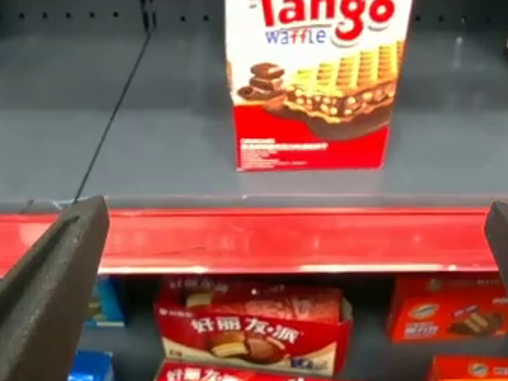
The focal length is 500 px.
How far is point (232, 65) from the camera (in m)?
0.285
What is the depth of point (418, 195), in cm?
31.6
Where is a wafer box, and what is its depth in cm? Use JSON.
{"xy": [318, 56], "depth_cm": 28.4}
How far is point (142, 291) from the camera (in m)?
0.761
